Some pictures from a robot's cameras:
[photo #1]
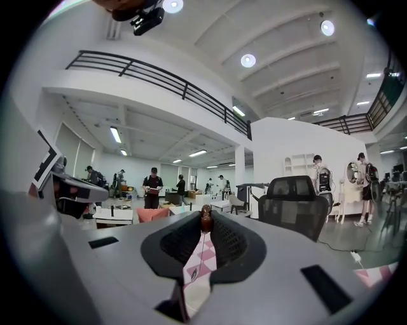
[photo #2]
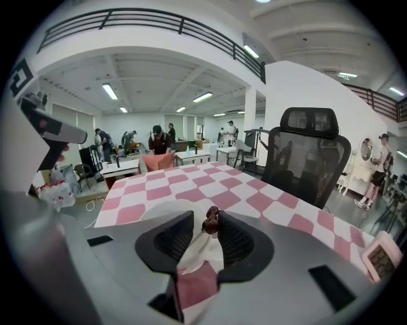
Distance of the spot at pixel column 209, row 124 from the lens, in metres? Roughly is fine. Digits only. 6.5
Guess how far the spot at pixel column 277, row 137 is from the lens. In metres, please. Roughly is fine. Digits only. 0.6
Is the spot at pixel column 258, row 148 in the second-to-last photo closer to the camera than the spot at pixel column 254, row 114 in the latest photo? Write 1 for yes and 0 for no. 0
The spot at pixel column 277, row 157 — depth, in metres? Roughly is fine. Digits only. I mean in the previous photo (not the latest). 3.1
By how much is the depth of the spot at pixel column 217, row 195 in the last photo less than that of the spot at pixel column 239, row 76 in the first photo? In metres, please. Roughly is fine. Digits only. 3.7
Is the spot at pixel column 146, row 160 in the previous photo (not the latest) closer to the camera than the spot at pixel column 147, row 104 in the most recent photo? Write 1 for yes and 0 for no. 0
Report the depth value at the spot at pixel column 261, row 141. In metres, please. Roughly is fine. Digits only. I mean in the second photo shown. 2.1
